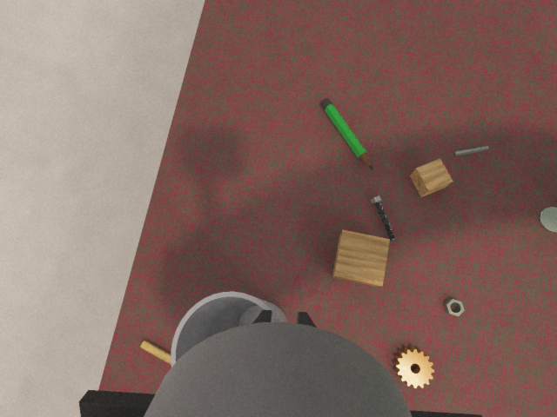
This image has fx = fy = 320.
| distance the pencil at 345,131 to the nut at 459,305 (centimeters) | 19 |
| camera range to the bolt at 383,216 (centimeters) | 30 |
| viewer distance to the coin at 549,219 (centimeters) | 29 |
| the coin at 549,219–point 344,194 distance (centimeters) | 18 |
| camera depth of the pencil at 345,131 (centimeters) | 32 |
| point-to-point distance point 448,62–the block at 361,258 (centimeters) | 24 |
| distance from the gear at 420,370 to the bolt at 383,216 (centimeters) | 13 |
